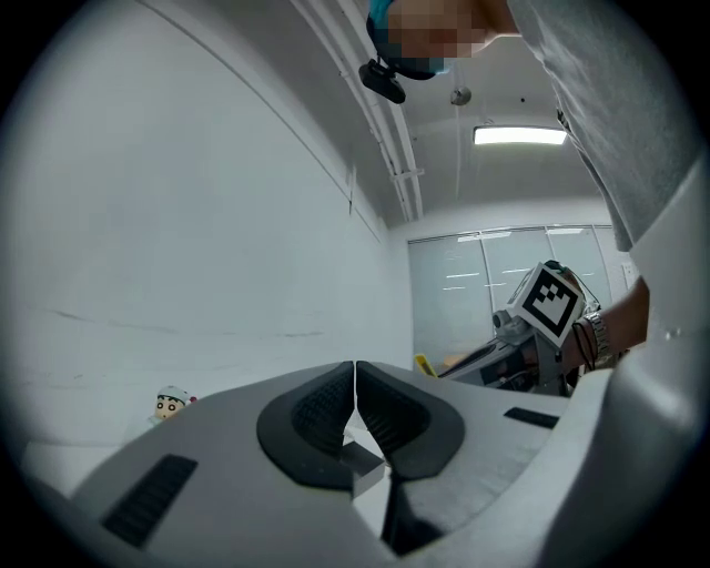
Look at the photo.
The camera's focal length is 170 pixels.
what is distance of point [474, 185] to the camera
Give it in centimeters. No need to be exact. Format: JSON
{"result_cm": 218}
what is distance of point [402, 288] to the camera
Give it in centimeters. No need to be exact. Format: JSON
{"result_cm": 234}
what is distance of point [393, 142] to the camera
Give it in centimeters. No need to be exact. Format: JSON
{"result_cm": 129}
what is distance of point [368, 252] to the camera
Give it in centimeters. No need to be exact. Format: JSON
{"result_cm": 170}
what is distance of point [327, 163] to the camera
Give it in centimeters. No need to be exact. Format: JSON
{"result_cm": 108}
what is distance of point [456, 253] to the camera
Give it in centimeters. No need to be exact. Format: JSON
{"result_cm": 214}
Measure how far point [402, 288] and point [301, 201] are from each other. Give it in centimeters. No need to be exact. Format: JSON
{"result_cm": 187}
